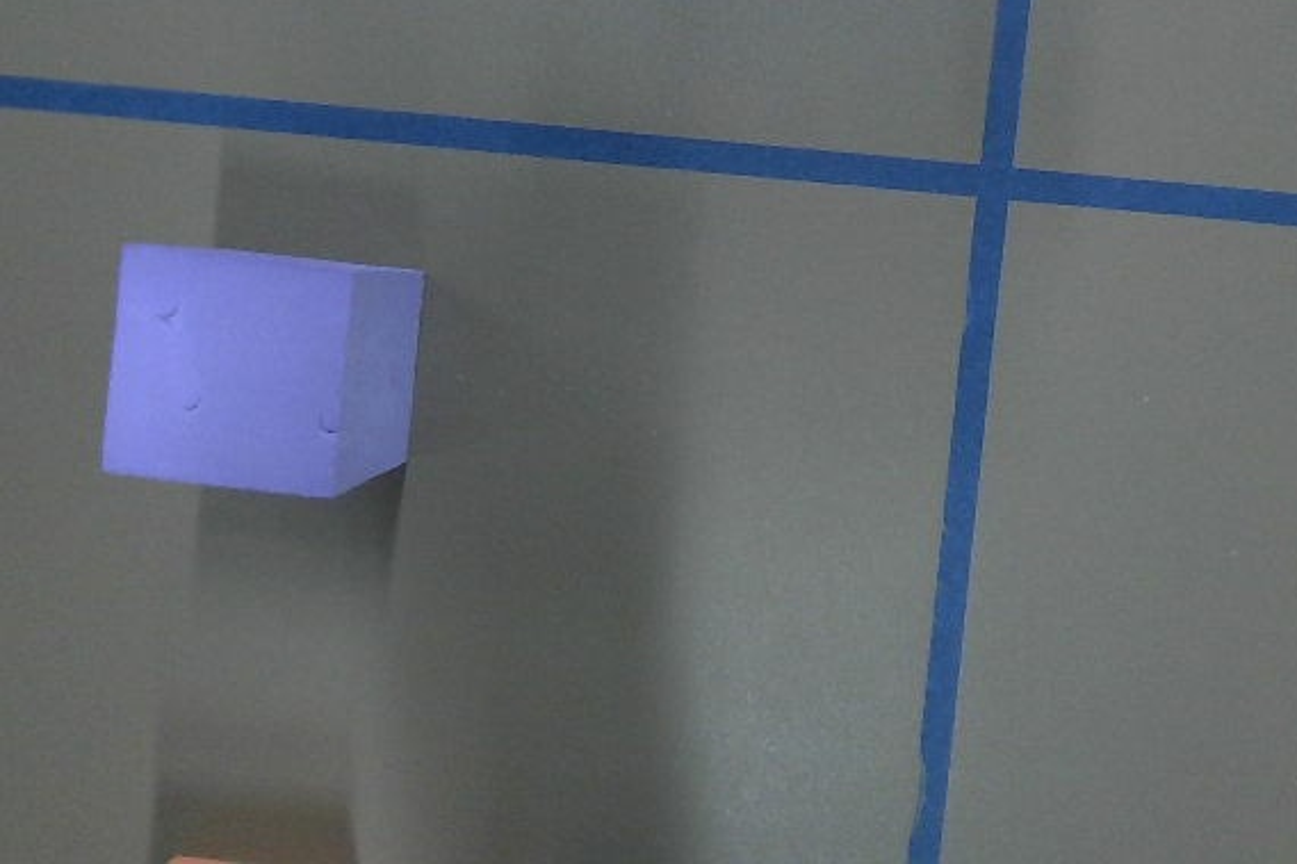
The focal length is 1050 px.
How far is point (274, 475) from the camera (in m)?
0.270
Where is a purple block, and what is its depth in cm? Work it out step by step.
Location: (260, 368)
Endpoints: (113, 357), (410, 387)
Apparent size = √((410 − 113)² + (387 − 357)²) = 299 px
Actual size ≈ 7.9 cm
Distance = focal length × actual size ÷ apparent size = 1050 × 7.9 ÷ 299 = 27.7 cm
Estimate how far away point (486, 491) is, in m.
0.330
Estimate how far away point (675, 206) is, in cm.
32.6
